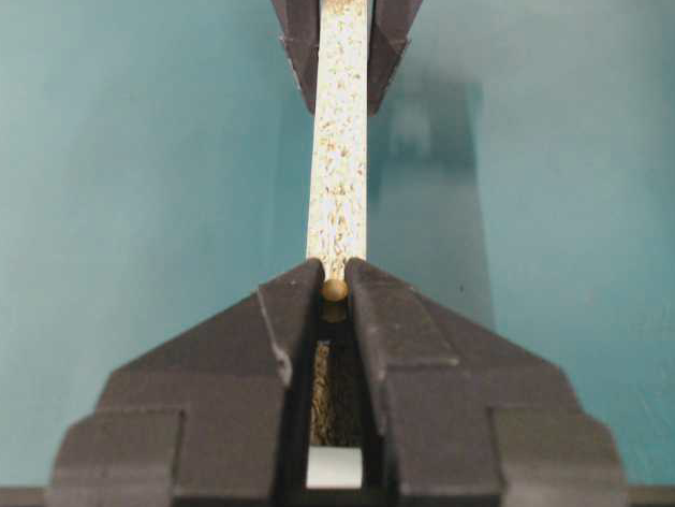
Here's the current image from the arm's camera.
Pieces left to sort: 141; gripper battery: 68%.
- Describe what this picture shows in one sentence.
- Dark gripper jaws are seen close up over a blue-green surface, with a pale, brown-speckled strip running between them and a small round tan piece at the tips of the nearer jaws.
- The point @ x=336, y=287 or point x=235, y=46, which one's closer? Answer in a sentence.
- It's the point @ x=336, y=287.
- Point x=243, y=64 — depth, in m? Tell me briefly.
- 0.228 m.
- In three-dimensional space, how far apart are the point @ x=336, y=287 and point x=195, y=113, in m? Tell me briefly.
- 0.098 m
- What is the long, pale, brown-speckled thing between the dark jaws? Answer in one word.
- Strip
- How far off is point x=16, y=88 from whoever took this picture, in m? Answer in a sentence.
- The depth is 0.226 m.
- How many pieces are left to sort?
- There are 141 pieces left to sort.
